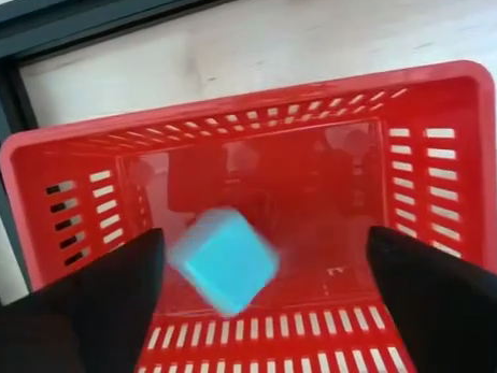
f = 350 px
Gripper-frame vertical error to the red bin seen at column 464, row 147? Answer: up by 2.9 cm
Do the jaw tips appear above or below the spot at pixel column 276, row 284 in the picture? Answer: above
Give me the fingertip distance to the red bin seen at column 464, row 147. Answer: ~6.9 cm
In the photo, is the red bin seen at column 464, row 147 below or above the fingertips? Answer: above
